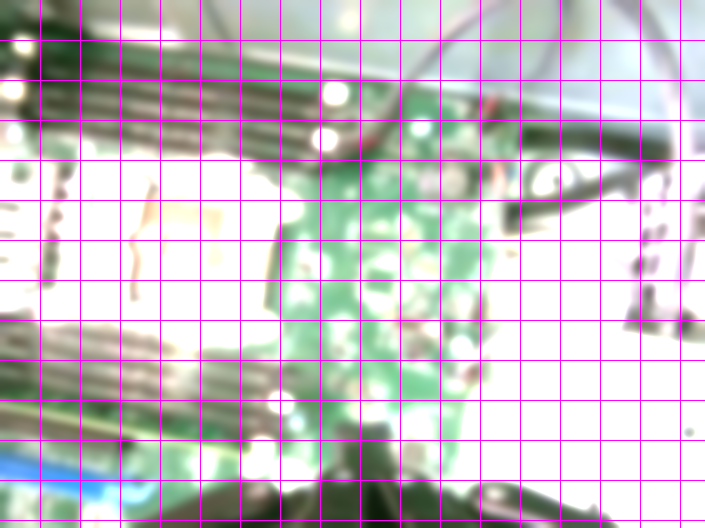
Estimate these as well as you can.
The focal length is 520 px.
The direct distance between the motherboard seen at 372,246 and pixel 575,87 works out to 11 cm.
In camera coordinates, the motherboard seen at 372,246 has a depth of 24 cm.
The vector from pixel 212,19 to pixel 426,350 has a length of 17 cm.
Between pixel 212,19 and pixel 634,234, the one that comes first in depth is pixel 212,19.
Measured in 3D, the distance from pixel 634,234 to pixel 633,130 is 5 cm.
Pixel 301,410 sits 24 cm from the camera.
